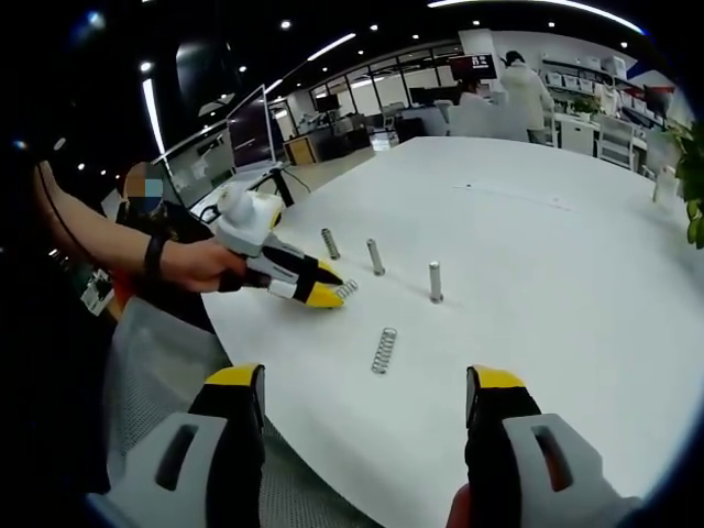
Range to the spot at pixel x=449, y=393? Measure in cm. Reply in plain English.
From where the picture was taken, the spot at pixel x=449, y=393 is about 18.9 centimeters away.
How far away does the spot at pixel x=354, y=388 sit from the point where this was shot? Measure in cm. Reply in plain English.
The distance between the lens and the spot at pixel x=354, y=388 is 22.1 centimeters.
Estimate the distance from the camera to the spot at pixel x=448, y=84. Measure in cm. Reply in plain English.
The camera's distance to the spot at pixel x=448, y=84 comes out to 412.3 centimeters.
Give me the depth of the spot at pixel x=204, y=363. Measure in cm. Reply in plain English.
The range from the camera to the spot at pixel x=204, y=363 is 28.5 centimeters.
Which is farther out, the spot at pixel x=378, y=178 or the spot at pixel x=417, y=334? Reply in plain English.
Of the pair the spot at pixel x=378, y=178 and the spot at pixel x=417, y=334, the one farther out is the spot at pixel x=378, y=178.
